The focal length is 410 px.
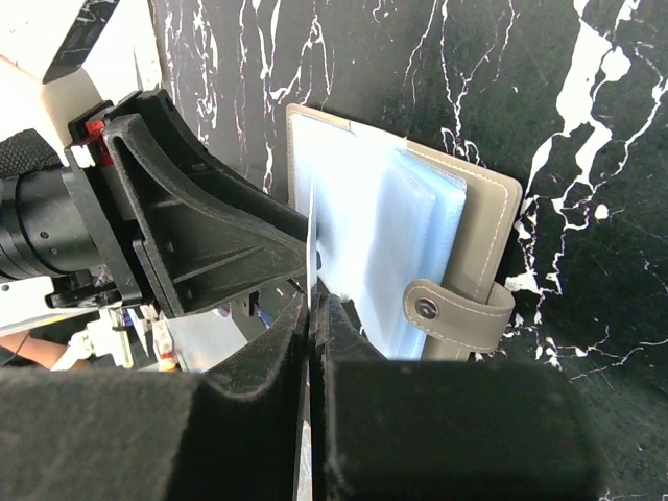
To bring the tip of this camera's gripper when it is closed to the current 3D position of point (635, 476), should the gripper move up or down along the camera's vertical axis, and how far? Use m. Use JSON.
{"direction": "down", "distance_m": 0.060}

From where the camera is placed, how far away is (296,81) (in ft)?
0.821

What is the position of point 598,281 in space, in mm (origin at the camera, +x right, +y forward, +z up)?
(88, 136, -9)

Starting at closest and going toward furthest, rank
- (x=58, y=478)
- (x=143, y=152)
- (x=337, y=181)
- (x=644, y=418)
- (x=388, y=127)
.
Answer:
1. (x=58, y=478)
2. (x=644, y=418)
3. (x=143, y=152)
4. (x=388, y=127)
5. (x=337, y=181)

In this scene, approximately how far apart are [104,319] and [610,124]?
1.425 metres

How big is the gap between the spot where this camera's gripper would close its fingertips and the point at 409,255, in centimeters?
4.6

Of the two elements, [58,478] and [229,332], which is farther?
[229,332]

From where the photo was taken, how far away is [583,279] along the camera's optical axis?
0.139 meters

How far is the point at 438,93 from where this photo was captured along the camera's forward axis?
0.169 meters

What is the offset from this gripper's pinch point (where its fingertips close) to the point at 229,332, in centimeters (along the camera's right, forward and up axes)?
(-11.8, 34.1, -7.6)

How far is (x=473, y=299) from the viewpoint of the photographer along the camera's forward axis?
162 mm

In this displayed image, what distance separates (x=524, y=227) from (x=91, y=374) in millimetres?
151

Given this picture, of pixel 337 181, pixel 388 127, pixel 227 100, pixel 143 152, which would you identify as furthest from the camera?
pixel 227 100

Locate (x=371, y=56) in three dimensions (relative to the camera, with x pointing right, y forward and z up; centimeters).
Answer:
(1.7, 19.5, 9.4)

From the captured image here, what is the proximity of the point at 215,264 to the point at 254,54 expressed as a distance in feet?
0.537

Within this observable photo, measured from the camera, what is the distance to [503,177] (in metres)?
0.147

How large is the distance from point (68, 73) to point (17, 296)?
24.6 cm

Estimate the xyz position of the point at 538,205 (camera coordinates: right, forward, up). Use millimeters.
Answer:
(73, 146, 18)

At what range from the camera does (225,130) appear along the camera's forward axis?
1.163 ft

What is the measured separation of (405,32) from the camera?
6.92 inches

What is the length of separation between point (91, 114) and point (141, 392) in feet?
0.635

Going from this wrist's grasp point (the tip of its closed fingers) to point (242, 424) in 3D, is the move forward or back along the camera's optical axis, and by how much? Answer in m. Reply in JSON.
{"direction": "back", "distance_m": 0.109}

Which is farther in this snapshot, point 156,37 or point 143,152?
point 156,37

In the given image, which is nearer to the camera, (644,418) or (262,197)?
(644,418)

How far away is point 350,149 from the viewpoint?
0.702 ft

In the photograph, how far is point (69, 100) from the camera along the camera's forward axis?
0.580 ft

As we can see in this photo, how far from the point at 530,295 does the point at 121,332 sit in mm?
1357
